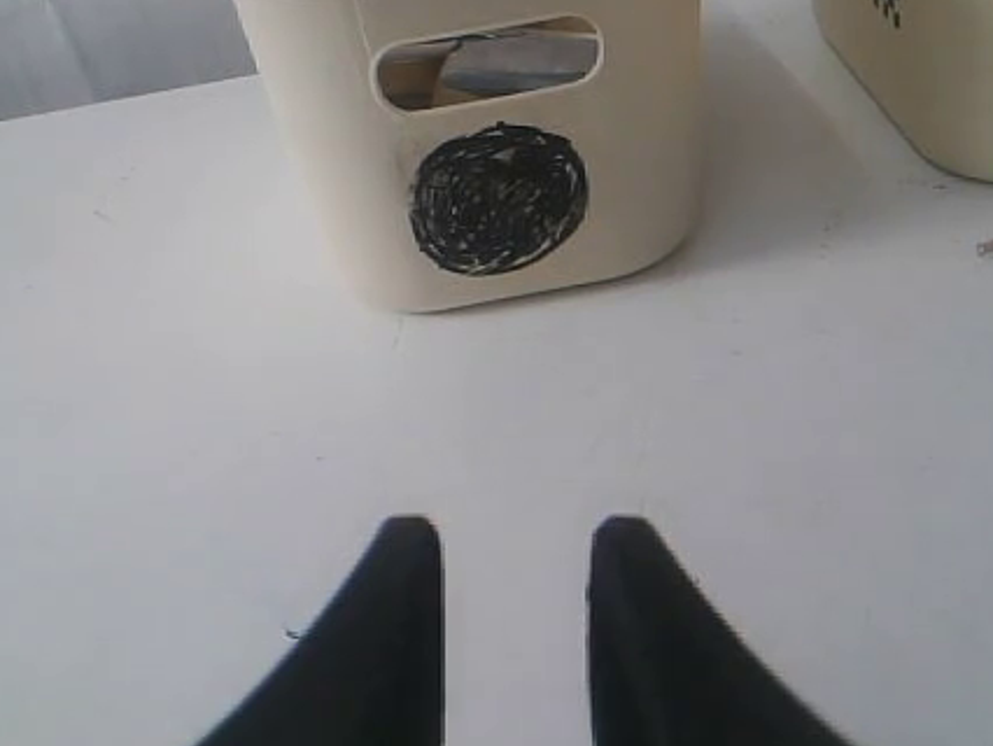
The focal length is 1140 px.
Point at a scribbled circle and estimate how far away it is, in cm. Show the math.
Pixel: (499, 192)
Opposite edges: (412, 228), (582, 172)
Apparent size = sqrt((582 - 412)^2 + (228 - 172)^2) = 179 px
Real size: about 6.9 cm
Depth = focal length * real size / apparent size = 1140 * 6.9 / 179 = 43.9 cm
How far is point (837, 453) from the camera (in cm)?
37.7
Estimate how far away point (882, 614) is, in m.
0.321
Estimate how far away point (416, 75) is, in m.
0.482
